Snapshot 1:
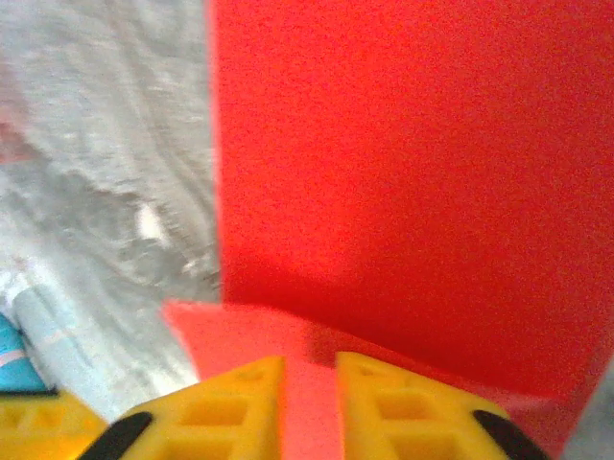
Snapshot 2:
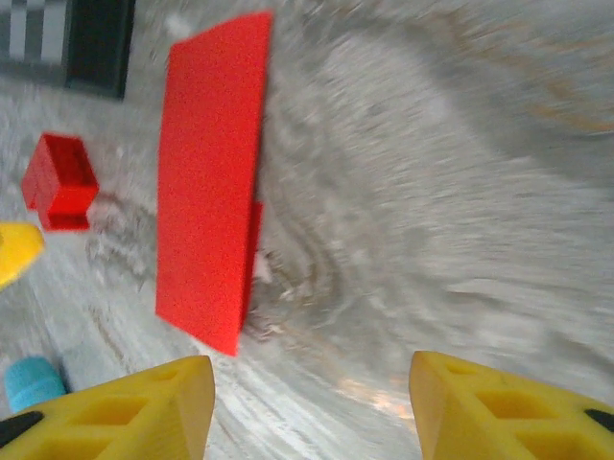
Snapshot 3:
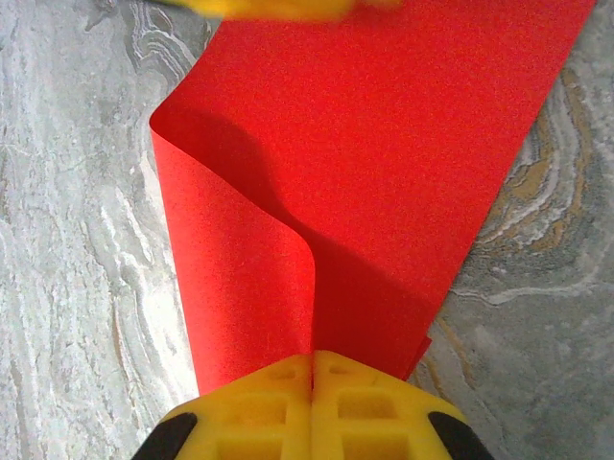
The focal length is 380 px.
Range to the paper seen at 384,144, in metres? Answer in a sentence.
The distance from the camera to the paper seen at 384,144 is 0.095 m.
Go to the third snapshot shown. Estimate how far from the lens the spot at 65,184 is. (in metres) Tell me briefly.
The spot at 65,184 is at a depth of 0.149 m.
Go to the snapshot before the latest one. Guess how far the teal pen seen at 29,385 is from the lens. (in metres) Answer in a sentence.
Seen from the camera, the teal pen seen at 29,385 lies at a depth of 0.366 m.
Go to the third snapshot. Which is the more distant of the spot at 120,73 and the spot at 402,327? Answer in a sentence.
Between the spot at 120,73 and the spot at 402,327, the greater distance from the camera belongs to the spot at 120,73.
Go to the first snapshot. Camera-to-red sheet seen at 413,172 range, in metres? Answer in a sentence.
The distance between the lens and the red sheet seen at 413,172 is 0.077 m.
